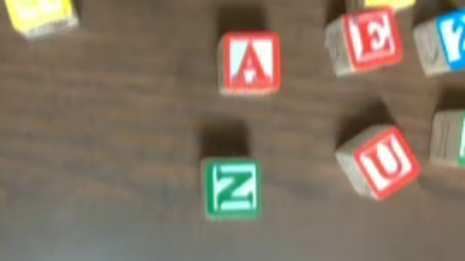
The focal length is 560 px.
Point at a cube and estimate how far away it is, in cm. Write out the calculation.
Position in the image: (249, 62)
Endpoints: (249, 31), (249, 95)
Size in pixels = 95 - 31 = 64 px
Physical size ≈ 3.3 cm
Depth = focal length * physical size / size in pixels = 560 * 3.3 / 64 = 28.9 cm
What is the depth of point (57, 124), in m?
0.31
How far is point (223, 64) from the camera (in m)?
0.29
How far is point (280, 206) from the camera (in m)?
0.33
